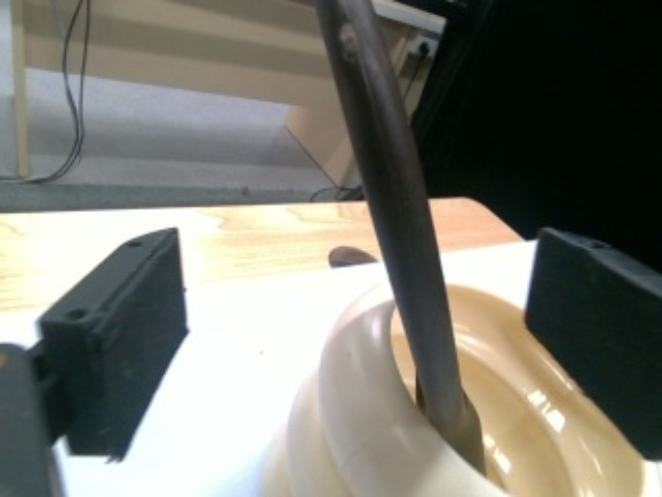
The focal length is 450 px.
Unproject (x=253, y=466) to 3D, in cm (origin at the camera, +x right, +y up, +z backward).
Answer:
(-3.2, -9.1, -18.5)

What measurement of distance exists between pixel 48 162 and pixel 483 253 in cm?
143.5

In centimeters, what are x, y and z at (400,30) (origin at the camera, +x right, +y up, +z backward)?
(23.4, 74.2, -153.3)

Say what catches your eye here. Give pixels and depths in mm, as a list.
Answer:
- dark brown utensil handle (389,197): 67 mm

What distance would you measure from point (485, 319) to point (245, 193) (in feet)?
4.955

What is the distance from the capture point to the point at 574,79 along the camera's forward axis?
3.592ft

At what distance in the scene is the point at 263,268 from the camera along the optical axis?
1.024 ft

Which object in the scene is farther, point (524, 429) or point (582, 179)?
point (582, 179)

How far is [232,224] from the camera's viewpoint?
0.341 m

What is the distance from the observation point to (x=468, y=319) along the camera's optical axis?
0.164 metres

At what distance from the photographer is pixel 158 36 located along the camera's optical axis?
120.6 centimetres

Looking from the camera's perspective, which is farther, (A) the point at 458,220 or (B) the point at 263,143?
(B) the point at 263,143

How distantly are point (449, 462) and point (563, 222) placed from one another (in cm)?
118.8

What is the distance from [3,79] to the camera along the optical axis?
172.9cm

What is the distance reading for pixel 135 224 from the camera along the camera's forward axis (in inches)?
11.95

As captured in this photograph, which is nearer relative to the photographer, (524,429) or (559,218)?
(524,429)

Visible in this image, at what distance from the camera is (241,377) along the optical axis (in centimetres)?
21.6

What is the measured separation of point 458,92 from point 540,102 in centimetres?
22.8
